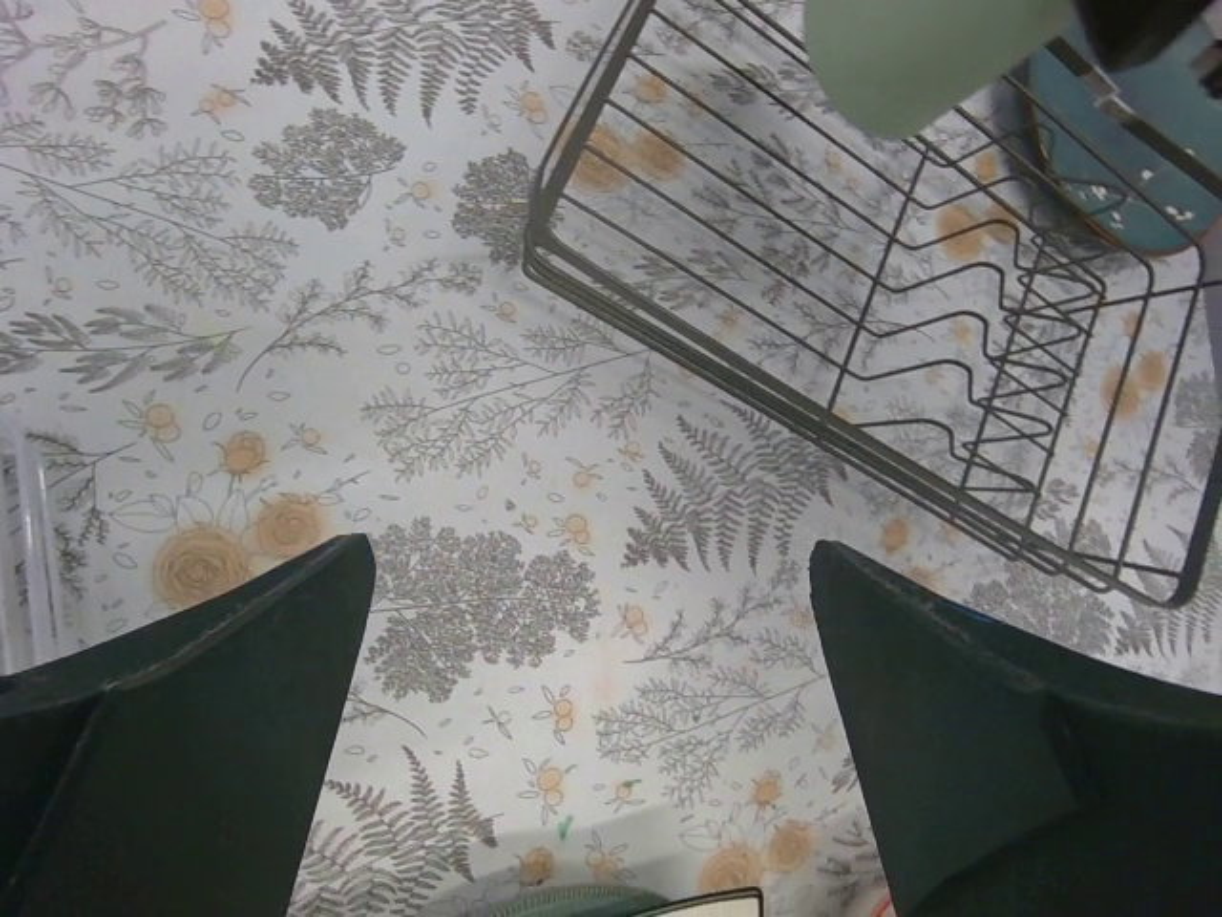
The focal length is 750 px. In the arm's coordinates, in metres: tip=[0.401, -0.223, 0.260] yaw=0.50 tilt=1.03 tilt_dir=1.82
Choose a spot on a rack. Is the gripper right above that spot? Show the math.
Rack: at (913, 300)
Going straight down, the gripper lands at: (412, 546)
Offset right in the picture: about 0.311 m
Offset up in the picture: about 0.159 m
Picture right, in the arm's axes = (cos(yaw), sin(yaw)) = (cos(0.50), sin(0.50)) = (0.878, 0.479)
Picture up, in the arm's axes = (-sin(yaw), cos(yaw)) = (-0.479, 0.878)
Move = offset right * picture right + offset up * picture up = 0.311 * (0.878, 0.479) + 0.159 * (-0.479, 0.878) = (0.197, 0.289) m
Target = tip + move = (0.401, -0.223) + (0.197, 0.289) = (0.598, 0.066) m
Length of the move = sqrt(0.197^2 + 0.289^2) = 0.350 m
Lined up (within 0.02 m)? 0.350 >= 0.02, so no
